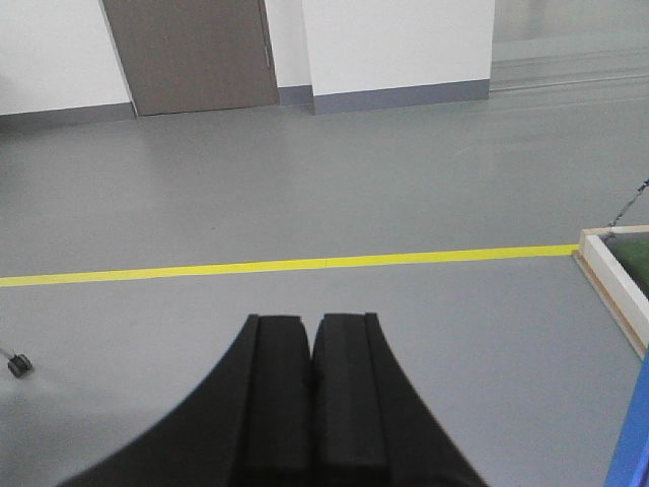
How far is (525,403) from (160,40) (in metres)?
2.722

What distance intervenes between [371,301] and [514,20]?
1.976m

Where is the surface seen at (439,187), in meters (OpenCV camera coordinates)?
(0.501, -0.132, 1.976)

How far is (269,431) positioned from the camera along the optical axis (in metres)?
0.093

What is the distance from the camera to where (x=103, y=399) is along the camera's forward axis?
1268 millimetres

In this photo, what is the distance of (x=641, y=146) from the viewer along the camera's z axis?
2.045 meters

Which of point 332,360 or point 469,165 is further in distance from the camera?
point 469,165

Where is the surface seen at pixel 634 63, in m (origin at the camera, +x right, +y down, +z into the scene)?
(1.742, -0.850, 2.730)

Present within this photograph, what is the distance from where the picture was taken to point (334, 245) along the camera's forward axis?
172.3cm

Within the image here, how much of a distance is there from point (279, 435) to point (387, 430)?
0.066 feet

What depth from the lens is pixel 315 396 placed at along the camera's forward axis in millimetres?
105

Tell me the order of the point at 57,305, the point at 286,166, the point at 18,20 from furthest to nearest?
the point at 18,20 > the point at 286,166 > the point at 57,305

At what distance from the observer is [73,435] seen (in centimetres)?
118.6

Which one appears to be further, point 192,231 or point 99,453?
point 192,231

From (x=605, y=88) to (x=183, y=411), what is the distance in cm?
304.1

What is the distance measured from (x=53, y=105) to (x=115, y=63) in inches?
21.04

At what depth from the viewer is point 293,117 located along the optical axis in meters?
2.870

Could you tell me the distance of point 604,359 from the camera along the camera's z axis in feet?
3.851

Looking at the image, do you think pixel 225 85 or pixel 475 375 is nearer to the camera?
pixel 475 375

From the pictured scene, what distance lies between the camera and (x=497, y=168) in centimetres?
204.1

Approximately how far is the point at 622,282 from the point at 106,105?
2.965 m

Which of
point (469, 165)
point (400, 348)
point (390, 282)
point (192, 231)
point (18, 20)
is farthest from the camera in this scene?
point (18, 20)

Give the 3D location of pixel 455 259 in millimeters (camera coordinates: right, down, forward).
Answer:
(448, 120, 1567)
